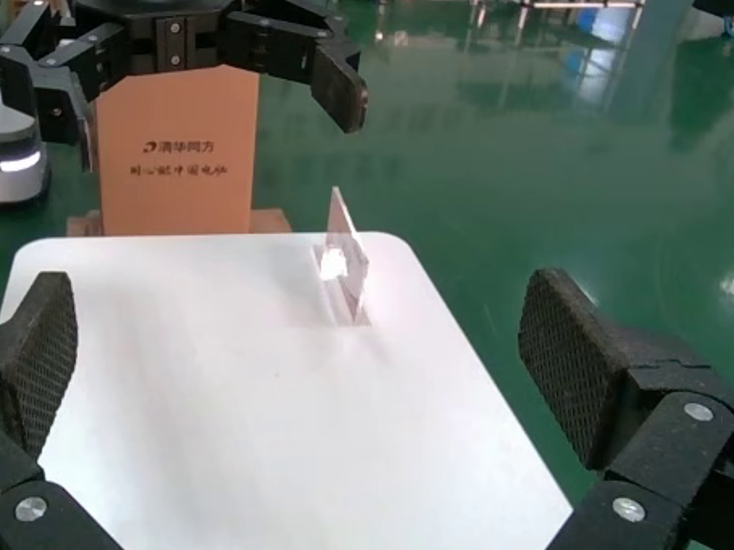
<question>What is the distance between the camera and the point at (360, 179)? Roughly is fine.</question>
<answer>approx. 287 centimeters</answer>
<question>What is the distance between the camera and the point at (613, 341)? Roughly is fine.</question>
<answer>approx. 13 centimeters</answer>
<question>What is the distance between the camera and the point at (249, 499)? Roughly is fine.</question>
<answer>approx. 65 centimeters</answer>
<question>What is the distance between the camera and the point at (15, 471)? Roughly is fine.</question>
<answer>approx. 8 centimeters</answer>
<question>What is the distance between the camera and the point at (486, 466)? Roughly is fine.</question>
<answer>approx. 74 centimeters</answer>
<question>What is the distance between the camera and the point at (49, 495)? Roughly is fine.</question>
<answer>approx. 8 centimeters</answer>
